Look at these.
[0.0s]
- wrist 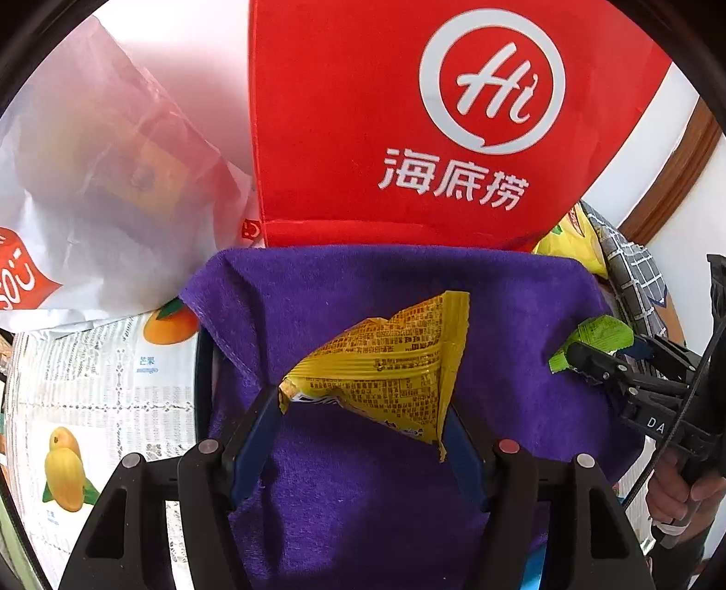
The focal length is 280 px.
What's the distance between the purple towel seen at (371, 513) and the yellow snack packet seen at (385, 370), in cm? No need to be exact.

Approximately 9 centimeters.

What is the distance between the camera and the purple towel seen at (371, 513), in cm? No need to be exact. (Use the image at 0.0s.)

I'd estimate 12 centimeters.

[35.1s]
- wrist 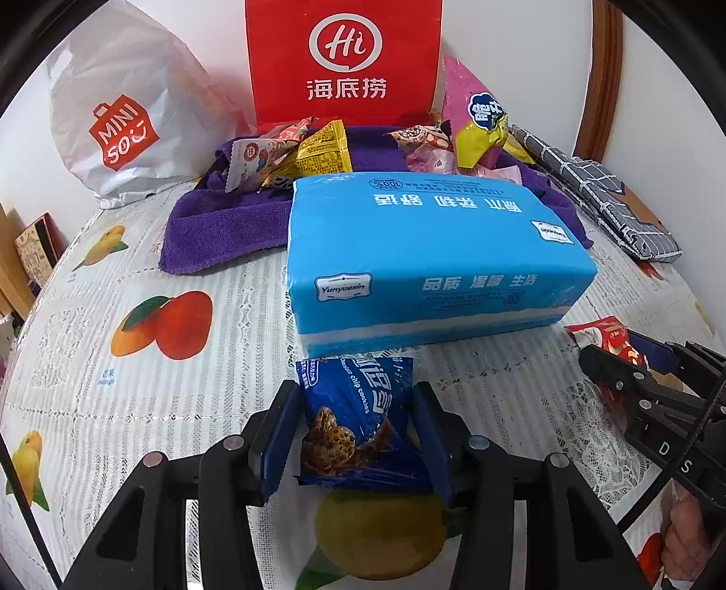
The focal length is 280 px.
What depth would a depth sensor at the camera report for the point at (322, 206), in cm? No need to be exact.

The point at (322, 206) sits about 12 centimeters away.

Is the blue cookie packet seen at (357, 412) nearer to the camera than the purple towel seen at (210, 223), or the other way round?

The blue cookie packet, by the look of it.

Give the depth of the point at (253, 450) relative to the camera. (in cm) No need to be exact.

7 centimeters.

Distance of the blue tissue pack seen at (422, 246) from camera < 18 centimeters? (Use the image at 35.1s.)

Yes

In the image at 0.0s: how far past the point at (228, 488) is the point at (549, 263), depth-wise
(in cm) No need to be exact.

Close to 17 centimeters.

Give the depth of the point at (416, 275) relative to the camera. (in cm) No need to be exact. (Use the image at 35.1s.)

The point at (416, 275) sits about 10 centimeters away.

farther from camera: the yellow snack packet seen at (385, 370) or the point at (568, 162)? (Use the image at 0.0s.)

the point at (568, 162)

